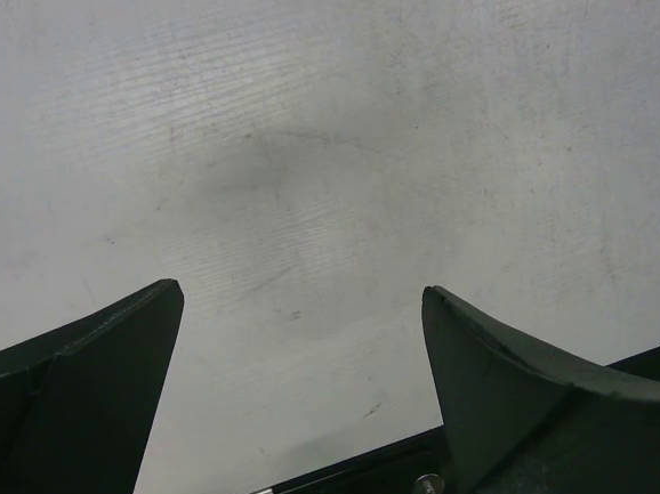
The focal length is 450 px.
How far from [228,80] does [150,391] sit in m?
0.210

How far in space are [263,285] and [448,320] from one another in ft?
0.685

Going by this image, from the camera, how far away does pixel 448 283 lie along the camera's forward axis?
34.1 cm

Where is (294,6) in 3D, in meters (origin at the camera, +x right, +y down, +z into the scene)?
(-0.022, -0.148, 0.271)

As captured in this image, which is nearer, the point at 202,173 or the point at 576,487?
the point at 576,487

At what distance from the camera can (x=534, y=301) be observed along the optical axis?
36.0 cm

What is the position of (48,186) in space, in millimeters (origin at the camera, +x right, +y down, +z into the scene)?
(-176, -38, 272)

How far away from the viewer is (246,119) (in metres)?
0.284

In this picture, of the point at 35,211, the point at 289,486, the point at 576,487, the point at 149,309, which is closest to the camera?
the point at 576,487

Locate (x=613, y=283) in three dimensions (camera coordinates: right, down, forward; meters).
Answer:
(0.231, 0.030, 0.370)

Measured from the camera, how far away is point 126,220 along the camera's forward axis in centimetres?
28.6

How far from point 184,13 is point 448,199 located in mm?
210

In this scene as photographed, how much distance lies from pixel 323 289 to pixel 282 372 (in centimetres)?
7.1

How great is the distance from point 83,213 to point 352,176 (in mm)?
176

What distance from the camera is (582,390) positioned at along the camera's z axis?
0.215 feet

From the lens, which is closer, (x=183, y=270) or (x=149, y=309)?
(x=149, y=309)

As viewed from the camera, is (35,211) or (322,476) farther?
(322,476)

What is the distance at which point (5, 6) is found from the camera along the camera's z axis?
0.798 feet

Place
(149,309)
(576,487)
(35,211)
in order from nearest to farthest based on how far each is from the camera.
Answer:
(576,487)
(149,309)
(35,211)

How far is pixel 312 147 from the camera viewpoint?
296 millimetres

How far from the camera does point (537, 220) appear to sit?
1.121 ft

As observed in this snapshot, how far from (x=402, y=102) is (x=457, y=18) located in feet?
0.207

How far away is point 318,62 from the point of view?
0.282m
